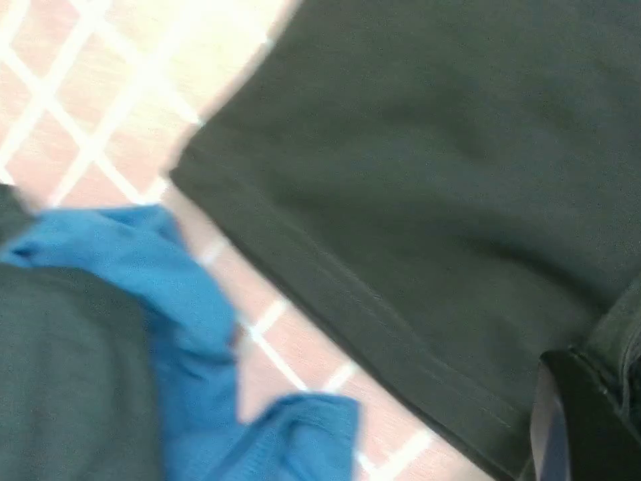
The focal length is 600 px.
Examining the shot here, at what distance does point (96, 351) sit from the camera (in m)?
0.209

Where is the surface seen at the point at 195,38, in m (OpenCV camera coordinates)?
(-0.055, -0.090, 0.275)

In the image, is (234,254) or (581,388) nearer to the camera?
(581,388)

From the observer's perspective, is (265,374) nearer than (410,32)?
No

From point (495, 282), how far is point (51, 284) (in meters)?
0.156

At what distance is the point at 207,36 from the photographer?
27.3cm

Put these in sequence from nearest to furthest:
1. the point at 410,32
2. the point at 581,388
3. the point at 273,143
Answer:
1. the point at 581,388
2. the point at 410,32
3. the point at 273,143

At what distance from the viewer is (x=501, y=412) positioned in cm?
21.7

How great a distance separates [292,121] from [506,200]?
0.309 feet

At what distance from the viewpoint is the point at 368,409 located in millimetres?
246

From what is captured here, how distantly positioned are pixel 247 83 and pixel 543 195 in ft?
0.437

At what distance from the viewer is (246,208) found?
0.852 feet

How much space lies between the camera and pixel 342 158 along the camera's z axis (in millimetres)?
237

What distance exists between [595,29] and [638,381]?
0.436 feet

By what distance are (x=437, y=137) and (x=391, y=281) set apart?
0.191 feet

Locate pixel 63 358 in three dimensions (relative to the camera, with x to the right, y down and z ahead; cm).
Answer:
(-8.5, 3.9, 20.7)

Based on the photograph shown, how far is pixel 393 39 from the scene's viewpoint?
226 mm

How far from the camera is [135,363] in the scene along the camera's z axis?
8.46 inches

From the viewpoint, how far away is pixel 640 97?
0.185 metres

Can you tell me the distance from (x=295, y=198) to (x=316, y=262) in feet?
0.092

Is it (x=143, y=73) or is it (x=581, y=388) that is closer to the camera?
(x=581, y=388)

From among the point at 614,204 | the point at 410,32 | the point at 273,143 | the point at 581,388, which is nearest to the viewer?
the point at 581,388

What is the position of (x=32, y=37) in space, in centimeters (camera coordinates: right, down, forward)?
(-14.2, -10.1, 31.2)
